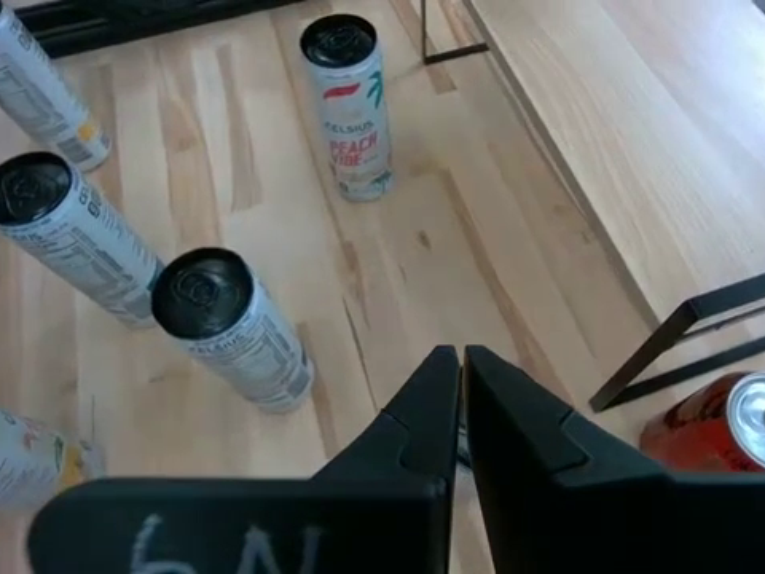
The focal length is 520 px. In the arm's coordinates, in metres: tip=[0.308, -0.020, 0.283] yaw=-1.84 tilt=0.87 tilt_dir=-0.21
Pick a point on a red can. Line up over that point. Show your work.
Red can: at (756, 423)
Where the gripper would land: (462, 513)
Offset right in the picture ~ 0.158 m
Offset up in the picture ~ 0.033 m
Picture right, in the arm's axes = (cos(yaw), sin(yaw)) = (cos(-1.84), sin(-1.84)) = (-0.266, -0.964)
Picture up, in the arm's axes = (-sin(yaw), cos(yaw)) = (0.964, -0.266)
Move = offset right * picture right + offset up * picture up = 0.158 * (-0.266, -0.964) + 0.033 * (0.964, -0.266) = (-0.010, -0.161) m
Target = tip + move = (0.308, -0.020) + (-0.010, -0.161) = (0.298, -0.181) m
Distance to move = sqrt((-0.010)**2 + (-0.161)**2) = 0.161 m
Lined up already (within 0.02 m)? 0.161 >= 0.02, so no
